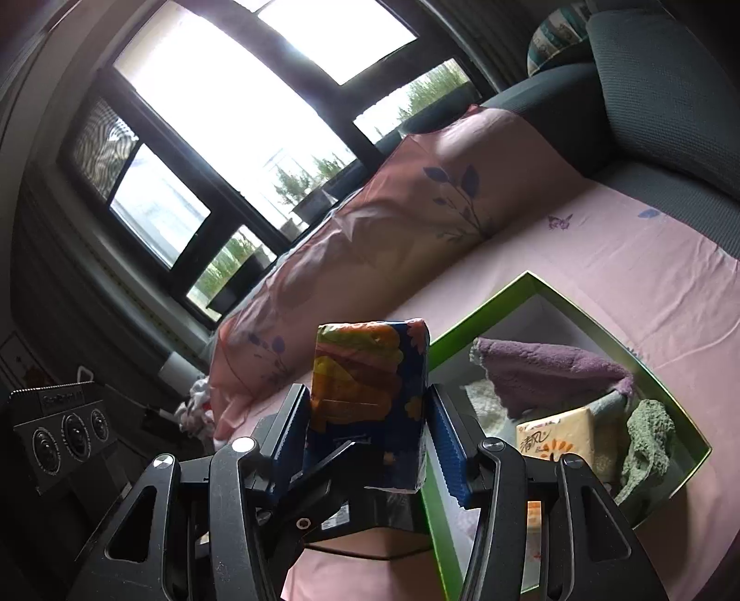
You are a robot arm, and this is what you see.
**Estimate the real-world distance between the surface at (x=354, y=474) and the surface at (x=304, y=162). Report lengths in m. Leave out the unit.**
1.351

**How far does the camera sit from the surface at (x=481, y=154)? Report lengths in m. Leave out the unit.**
0.464

**Which one is more distant from the lens: the surface at (x=354, y=474) or the surface at (x=471, y=483)?**
surface at (x=354, y=474)

**Estimate how far from the lens the surface at (x=192, y=391) is. Report lengths in m. Leave out the unit.**
0.805

**Estimate how far from the lens the surface at (x=328, y=235) is. Report lengths in m. Leave out the unit.**
0.636

**What's the depth to the surface at (x=304, y=162)? Report lengths in m. Leave out the unit.**
1.165

**Please tell me the depth of the surface at (x=374, y=358) as seen from the camera. Report lengths in m. Leave out the unit.**
0.117

